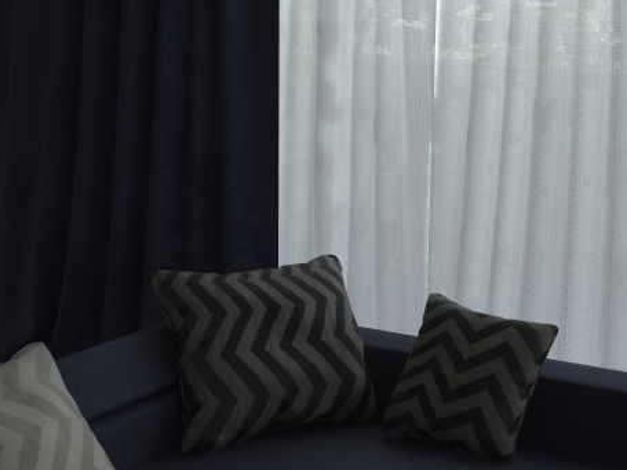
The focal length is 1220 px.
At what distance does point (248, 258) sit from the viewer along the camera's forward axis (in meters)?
4.58

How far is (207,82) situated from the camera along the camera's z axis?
15.0ft

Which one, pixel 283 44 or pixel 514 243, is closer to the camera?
pixel 514 243

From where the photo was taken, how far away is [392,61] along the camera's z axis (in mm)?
4207

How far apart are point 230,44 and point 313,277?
120cm

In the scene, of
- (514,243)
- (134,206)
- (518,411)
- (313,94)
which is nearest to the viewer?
(518,411)

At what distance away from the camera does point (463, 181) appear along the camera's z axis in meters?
4.13

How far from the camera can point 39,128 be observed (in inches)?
199

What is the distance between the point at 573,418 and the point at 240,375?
898mm

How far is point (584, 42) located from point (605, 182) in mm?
456

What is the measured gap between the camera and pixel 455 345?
3397 mm

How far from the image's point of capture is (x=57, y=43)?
4880mm

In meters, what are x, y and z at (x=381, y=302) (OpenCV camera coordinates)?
(0.24, 0.23, 4.34)

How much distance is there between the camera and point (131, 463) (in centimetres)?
330

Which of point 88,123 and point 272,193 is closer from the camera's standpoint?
point 272,193

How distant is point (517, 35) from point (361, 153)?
74cm

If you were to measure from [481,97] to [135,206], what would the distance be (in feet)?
4.97

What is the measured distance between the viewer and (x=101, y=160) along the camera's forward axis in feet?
16.1

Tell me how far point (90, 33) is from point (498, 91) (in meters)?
1.67

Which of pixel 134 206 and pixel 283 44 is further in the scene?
pixel 134 206

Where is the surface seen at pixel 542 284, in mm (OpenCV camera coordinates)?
(752, 167, 4032)

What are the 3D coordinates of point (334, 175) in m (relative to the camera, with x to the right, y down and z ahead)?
(0.07, -0.21, 4.41)

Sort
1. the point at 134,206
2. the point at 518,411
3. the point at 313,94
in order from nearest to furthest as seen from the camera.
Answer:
1. the point at 518,411
2. the point at 313,94
3. the point at 134,206
